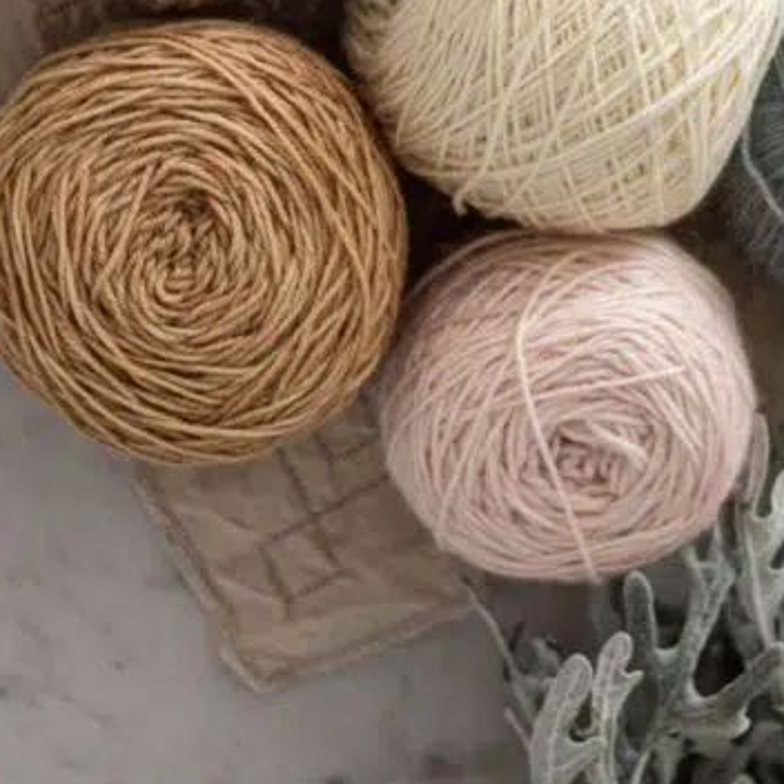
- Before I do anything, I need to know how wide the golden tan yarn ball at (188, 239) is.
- About 9.5 centimetres.
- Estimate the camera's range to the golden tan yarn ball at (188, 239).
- About 64.0 centimetres.
